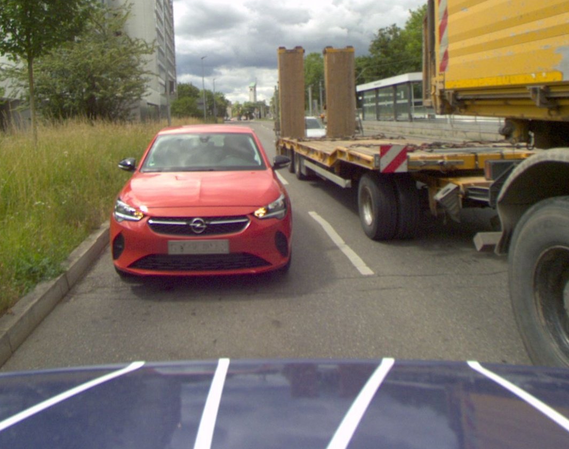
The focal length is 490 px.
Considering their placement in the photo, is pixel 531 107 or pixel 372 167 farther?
pixel 372 167

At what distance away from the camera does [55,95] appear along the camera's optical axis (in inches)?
689

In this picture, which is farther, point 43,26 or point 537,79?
point 43,26

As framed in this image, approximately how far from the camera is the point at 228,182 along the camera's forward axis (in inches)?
195

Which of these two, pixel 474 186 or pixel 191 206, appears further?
pixel 474 186

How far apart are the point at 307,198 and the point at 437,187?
13.8ft

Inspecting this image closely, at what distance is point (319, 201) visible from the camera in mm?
9324

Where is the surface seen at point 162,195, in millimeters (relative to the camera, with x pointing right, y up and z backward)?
(-1190, 274, -4650)

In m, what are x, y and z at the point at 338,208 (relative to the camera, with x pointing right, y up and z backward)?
(0.91, 0.32, -8.79)

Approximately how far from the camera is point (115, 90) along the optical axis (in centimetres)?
1812

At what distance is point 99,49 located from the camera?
64.5 feet

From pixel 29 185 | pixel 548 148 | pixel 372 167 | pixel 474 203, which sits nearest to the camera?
pixel 548 148

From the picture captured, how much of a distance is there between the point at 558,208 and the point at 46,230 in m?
4.77

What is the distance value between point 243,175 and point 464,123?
3219 mm

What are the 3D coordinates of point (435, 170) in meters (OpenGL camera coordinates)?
(1.60, 0.61, -5.48)

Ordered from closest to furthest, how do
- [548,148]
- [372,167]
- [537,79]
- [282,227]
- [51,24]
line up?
1. [537,79]
2. [548,148]
3. [282,227]
4. [372,167]
5. [51,24]

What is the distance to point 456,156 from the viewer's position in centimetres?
635

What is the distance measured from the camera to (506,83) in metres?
2.71

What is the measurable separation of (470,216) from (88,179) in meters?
5.21

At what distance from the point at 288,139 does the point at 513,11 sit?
39.4 feet

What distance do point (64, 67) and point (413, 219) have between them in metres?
15.5

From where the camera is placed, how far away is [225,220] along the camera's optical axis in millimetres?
4195

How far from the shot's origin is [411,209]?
560 cm
